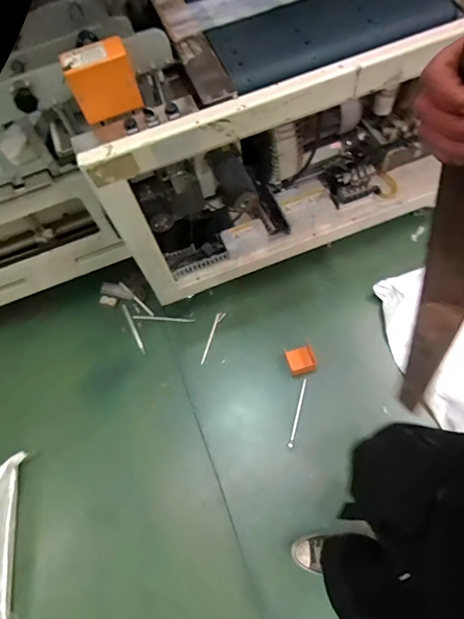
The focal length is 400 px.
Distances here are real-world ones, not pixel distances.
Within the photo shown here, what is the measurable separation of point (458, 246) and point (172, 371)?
4.186 feet

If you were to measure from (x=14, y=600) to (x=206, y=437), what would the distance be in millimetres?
759

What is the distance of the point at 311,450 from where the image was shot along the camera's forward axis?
1.40 m

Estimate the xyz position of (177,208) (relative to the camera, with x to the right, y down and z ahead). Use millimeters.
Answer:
(-182, -334, 1335)

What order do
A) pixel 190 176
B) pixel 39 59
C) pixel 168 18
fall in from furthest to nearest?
pixel 190 176 → pixel 168 18 → pixel 39 59

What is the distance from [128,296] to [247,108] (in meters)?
1.00

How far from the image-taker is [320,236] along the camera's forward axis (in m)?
1.54

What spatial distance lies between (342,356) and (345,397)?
0.500ft

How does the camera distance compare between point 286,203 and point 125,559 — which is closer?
point 125,559

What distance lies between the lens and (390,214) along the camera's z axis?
1.59m

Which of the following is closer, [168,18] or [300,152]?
[168,18]

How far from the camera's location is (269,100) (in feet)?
3.01

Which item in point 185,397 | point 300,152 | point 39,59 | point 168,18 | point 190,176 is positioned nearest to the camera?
point 39,59

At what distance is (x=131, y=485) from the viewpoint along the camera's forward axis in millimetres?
1385

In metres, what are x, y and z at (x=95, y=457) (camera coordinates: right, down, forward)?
(-0.498, 0.541, 1.466)

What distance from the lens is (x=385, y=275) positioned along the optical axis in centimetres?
163.1

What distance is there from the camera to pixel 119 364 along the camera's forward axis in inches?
63.72

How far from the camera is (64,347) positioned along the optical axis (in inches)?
66.88

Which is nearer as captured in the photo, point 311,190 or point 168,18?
point 168,18

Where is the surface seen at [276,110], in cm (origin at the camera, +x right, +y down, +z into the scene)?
(10.5, -46.4, 93.9)

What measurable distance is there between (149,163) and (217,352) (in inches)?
32.38

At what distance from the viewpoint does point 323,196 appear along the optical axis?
4.999 ft

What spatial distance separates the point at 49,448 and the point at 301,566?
995 mm
